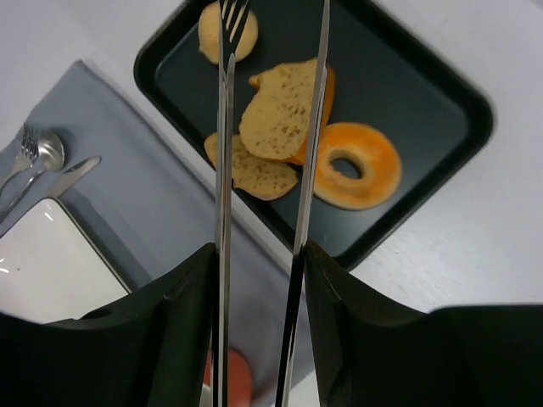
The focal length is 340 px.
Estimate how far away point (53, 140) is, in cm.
40.4
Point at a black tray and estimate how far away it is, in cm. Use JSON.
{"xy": [394, 88], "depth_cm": 35.3}
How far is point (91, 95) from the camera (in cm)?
40.7
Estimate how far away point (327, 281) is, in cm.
9.6
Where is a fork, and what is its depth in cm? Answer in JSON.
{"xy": [27, 156], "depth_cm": 42.2}
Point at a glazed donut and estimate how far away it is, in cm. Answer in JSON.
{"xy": [359, 143], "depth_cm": 31.9}
